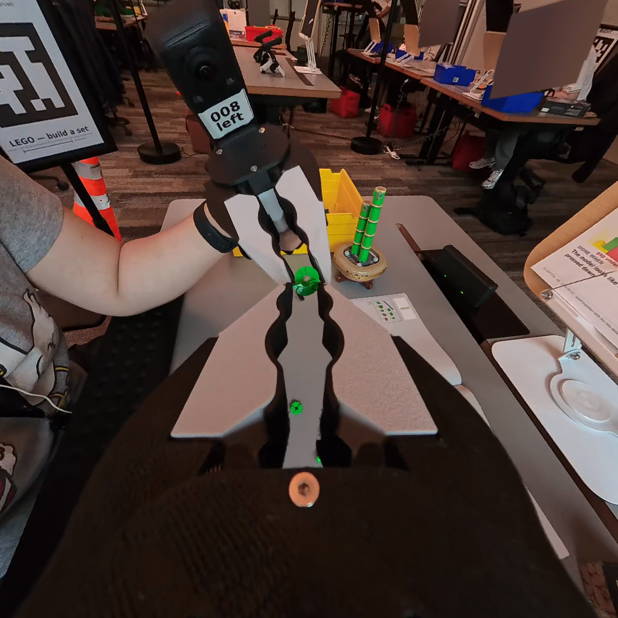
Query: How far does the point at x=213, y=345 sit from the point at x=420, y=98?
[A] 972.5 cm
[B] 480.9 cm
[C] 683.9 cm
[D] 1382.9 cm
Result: B
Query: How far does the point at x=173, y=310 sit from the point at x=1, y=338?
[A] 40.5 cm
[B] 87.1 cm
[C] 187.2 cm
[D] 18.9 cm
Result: D
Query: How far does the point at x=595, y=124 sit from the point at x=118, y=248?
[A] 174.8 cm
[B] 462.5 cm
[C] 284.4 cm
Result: C
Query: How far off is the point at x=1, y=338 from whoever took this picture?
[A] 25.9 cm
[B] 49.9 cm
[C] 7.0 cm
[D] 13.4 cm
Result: A
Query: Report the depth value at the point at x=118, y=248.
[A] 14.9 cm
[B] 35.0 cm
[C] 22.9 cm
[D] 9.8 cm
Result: B
